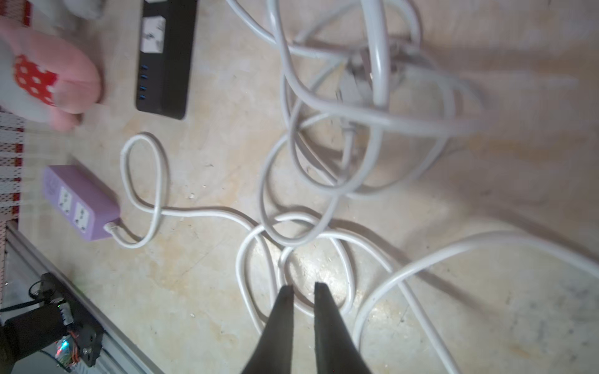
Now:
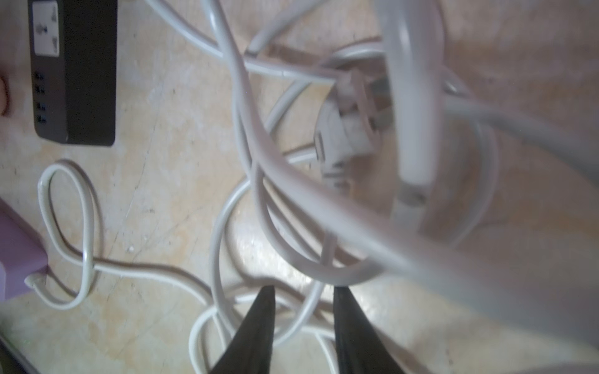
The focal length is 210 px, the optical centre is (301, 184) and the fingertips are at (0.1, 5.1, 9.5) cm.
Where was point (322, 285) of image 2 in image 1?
[337, 199]
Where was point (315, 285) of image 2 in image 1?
[332, 201]
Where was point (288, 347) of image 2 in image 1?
[310, 256]
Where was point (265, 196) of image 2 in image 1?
[299, 140]
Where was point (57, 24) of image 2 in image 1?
[162, 31]
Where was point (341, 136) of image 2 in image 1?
[354, 88]
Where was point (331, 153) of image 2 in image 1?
[347, 101]
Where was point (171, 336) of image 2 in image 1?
[219, 263]
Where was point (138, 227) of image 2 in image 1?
[198, 179]
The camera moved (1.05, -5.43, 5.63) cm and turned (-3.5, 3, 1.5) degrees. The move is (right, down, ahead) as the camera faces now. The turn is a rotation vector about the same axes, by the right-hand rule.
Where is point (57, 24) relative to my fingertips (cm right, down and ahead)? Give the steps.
In image 1: (162, 31)
Lens distortion: small
With the camera's turn undone = (162, 31) rotated by (3.5, -3, -1.5) degrees = (134, 8)
Shift in x = 134 - 57 = 77 px
Pixels from centre = 134 - 301 = -167 px
Depth = (focal length * move right - pixels from centre * move ahead) / shift = (210 * 1.05 - (-167) * 5.63) / 77 = (220.5 - (-940.21)) / 77 = 1160.71 / 77 = 15.1 cm
Right of the camera ~ -17.6 cm
Down from the camera ~ -10.7 cm
Offset = (right, down, depth) - fingertips = (-17.6, -10.7, 15.1) - (0.1, 5.1, 9.5) = (-17.7, -15.8, 5.6) cm
Between the fingers? no
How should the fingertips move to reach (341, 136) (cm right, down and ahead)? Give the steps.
In image 1: (354, 88)
Lens distortion: small, but non-square pixels can throw off triangulation
Depth by eye ~ 9.2 cm
Right of the camera ~ 1.8 cm
Down from the camera ~ -1.9 cm
Offset = (right, down, depth) - fingertips = (1.8, -1.9, 9.2) - (0.1, 5.1, 9.5) = (1.7, -7.0, -0.3) cm
Between the fingers? no
